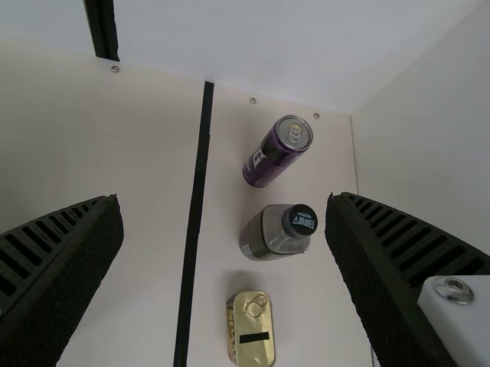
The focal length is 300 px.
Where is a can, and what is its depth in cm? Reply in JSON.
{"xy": [289, 138], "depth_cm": 40.3}
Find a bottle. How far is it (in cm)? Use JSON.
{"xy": [278, 233], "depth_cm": 36.5}
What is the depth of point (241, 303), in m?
0.41
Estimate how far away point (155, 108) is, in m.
0.52
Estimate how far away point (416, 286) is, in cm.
6.9
